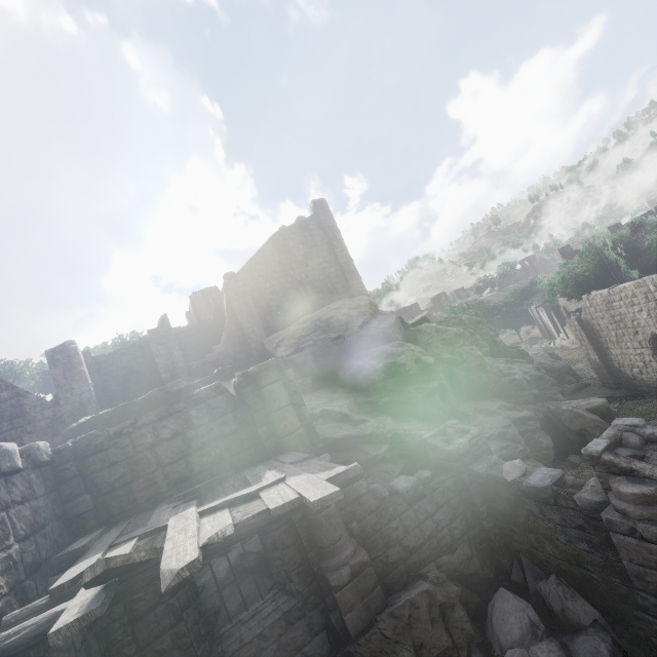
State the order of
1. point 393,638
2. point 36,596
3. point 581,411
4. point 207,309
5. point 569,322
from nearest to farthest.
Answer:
point 36,596, point 393,638, point 581,411, point 569,322, point 207,309

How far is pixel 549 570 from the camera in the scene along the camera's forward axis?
802 centimetres

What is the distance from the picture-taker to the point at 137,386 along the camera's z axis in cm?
2273

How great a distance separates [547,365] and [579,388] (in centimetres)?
571

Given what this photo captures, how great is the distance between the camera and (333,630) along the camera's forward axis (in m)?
7.36

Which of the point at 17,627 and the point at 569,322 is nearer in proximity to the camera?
the point at 17,627

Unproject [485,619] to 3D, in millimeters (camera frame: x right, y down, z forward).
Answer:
(3954, 7351, 8297)

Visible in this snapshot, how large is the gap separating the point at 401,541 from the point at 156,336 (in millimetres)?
16699

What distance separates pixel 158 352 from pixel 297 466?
16.0 meters

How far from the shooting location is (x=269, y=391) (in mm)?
7773

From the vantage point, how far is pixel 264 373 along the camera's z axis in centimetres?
780

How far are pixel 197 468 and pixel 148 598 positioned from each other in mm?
2396

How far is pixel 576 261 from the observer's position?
27547mm

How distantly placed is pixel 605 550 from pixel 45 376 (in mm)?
86621

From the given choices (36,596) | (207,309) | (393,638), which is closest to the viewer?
(36,596)

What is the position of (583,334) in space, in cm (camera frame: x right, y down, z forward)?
(1731, 38, 2230)

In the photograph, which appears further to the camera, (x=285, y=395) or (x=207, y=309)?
(x=207, y=309)

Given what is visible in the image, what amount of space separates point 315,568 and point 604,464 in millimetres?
6147

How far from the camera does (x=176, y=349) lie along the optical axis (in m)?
19.3

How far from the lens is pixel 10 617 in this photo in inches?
137

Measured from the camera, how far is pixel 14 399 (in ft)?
52.0

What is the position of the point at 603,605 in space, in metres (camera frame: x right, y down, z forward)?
(5.87, 5.92, 7.02)

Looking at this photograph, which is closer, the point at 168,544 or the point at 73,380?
the point at 168,544
